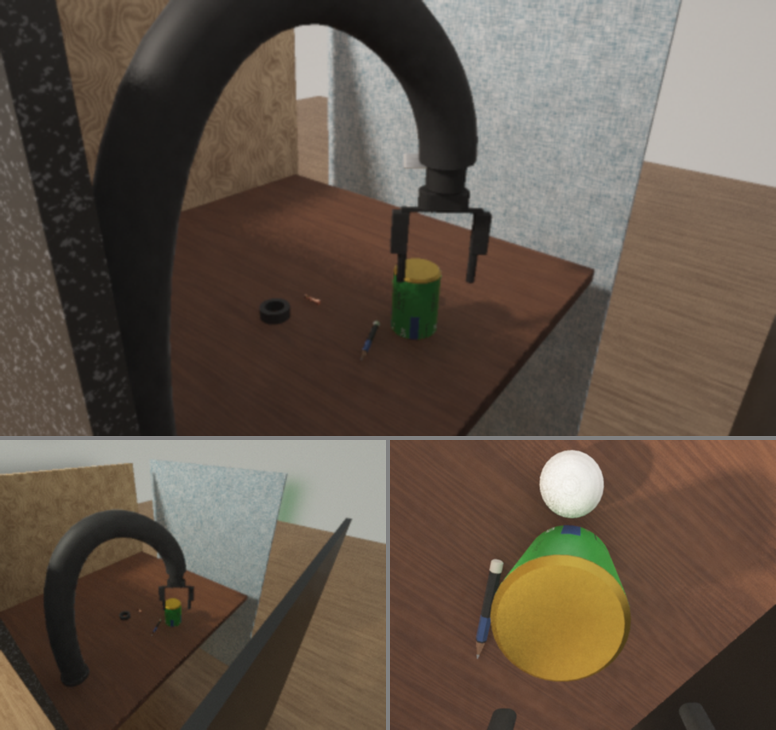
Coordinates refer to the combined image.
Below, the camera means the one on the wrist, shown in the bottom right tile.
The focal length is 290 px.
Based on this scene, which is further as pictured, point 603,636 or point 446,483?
point 446,483

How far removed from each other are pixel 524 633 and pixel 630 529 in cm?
13.6

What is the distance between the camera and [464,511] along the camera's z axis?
0.238 m

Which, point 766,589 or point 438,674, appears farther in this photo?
point 438,674

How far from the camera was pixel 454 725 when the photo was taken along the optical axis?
31.2cm

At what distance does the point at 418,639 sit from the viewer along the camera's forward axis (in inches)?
10.90

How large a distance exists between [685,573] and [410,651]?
267 mm

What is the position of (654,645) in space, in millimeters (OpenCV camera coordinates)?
(68, 58, 281)

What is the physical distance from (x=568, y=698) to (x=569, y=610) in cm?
18.6

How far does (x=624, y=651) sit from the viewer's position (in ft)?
0.930

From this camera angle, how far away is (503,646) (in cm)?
15.5

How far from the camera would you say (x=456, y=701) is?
30.1 centimetres

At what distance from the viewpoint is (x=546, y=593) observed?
145mm

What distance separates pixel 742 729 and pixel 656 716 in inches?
9.17

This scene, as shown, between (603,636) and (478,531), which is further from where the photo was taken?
(478,531)

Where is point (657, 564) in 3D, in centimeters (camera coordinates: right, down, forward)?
(6.5, -1.8, 25.5)

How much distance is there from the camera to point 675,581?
26.0cm
